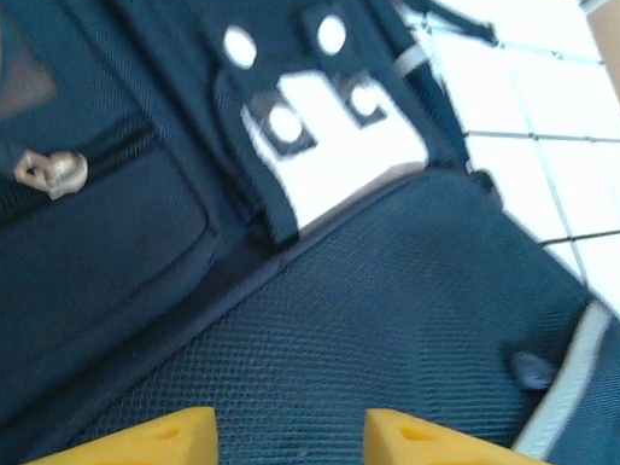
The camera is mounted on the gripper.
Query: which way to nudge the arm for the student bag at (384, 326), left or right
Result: From the hand's current position, the student bag at (384, 326) is to the right.
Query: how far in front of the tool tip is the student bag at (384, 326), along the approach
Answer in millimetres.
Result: The along-axis distance from the fingertips to the student bag at (384, 326) works out to 62 mm.
